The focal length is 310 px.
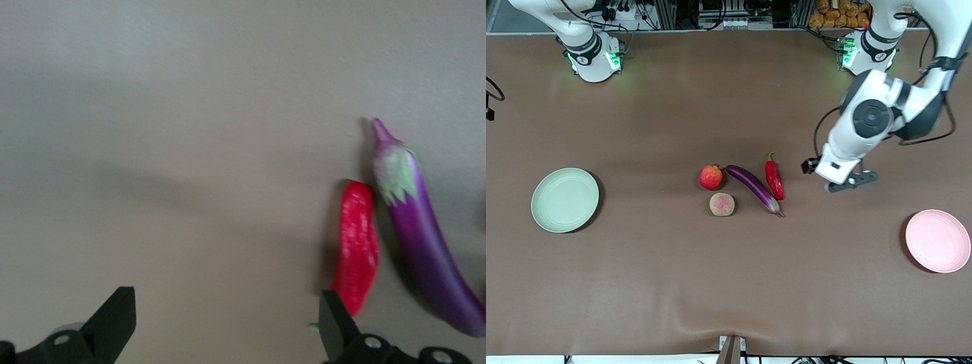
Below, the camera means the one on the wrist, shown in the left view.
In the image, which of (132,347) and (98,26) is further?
(132,347)

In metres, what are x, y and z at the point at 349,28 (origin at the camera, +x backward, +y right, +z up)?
(-0.272, 0.093, 0.134)

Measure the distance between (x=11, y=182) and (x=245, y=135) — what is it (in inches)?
9.99

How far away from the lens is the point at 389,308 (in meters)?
0.34

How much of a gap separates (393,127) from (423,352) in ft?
0.77

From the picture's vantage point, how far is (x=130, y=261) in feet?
1.13

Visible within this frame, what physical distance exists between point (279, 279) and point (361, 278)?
0.09m

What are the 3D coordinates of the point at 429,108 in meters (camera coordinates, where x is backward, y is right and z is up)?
(-0.283, 0.171, 0.067)

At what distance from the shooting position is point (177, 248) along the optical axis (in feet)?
1.11

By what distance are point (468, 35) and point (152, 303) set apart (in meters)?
0.41

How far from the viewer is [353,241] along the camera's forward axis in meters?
0.29

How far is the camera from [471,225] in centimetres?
30.9

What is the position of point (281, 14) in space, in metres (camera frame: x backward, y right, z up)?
(-0.274, 0.033, 0.146)

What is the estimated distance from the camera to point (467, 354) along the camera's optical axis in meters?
0.34

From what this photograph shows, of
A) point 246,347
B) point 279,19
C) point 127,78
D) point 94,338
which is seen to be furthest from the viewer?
point 246,347

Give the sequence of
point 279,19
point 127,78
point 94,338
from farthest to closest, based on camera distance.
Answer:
point 127,78 > point 279,19 > point 94,338

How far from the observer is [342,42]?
0.28m

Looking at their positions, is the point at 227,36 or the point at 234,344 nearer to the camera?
the point at 227,36

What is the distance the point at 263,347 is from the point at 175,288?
0.12 meters

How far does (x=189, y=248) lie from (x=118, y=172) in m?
0.11

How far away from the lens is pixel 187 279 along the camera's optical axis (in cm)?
34.6

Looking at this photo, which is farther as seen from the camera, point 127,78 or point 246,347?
point 246,347

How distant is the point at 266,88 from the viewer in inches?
11.42
